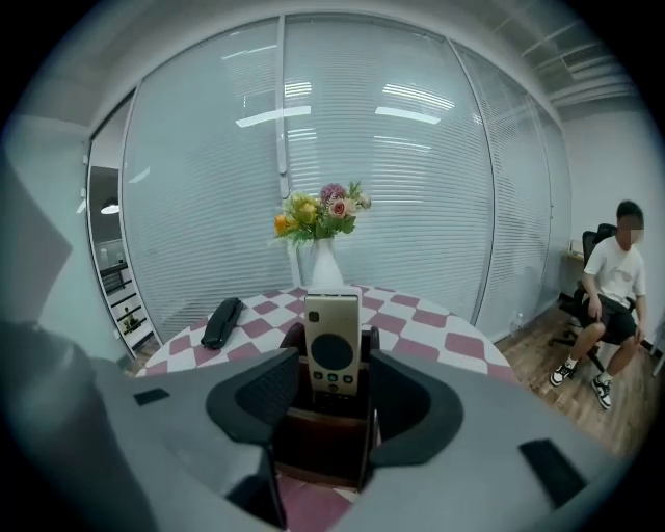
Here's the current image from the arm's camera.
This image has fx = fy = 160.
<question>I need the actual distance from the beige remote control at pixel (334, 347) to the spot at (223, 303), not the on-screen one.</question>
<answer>43.3 centimetres</answer>
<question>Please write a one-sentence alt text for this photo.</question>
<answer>A gripper reaches towards a remote control on a checked table with a vase of flowers, while a person sits off to the right.</answer>
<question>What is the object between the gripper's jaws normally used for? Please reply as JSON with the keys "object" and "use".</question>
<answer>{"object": "remote control", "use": "operating a device such as a television from a distance"}</answer>
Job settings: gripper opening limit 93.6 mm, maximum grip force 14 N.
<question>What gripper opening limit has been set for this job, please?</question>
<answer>93.6 mm</answer>
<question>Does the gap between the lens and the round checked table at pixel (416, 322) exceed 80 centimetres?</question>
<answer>nope</answer>
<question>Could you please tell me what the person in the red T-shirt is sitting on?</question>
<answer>The T-shirt is white; an office chair.</answer>
